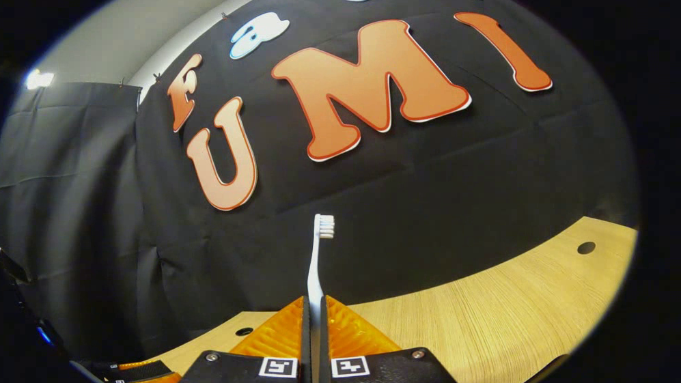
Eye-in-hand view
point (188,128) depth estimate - 60.3 cm
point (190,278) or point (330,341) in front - point (330,341)
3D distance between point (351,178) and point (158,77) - 114.8 cm
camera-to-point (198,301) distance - 62.1 cm
